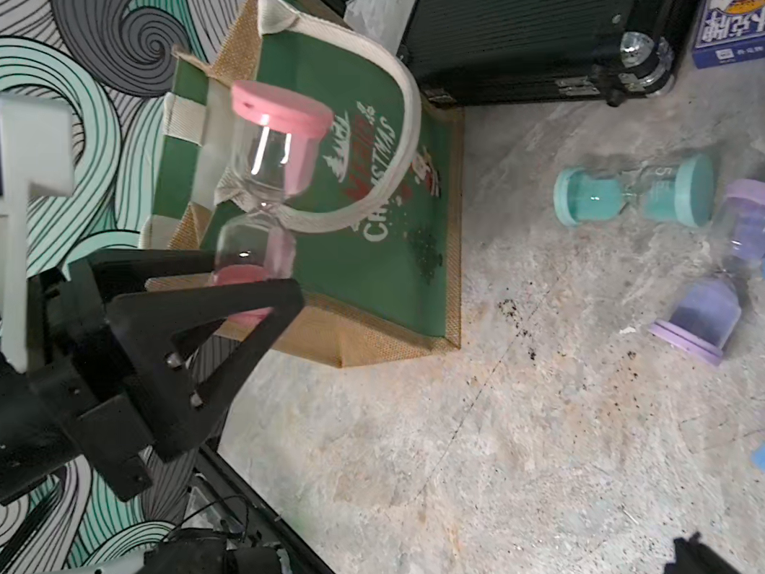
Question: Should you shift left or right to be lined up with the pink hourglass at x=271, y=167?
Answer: left

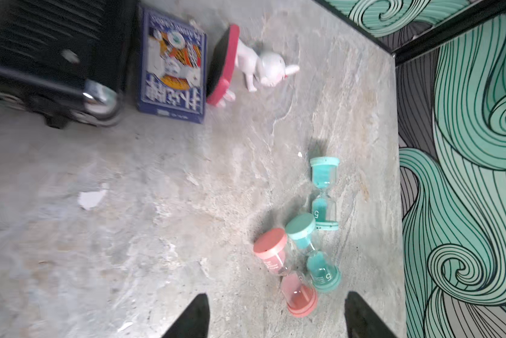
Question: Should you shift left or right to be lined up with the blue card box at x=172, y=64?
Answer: left

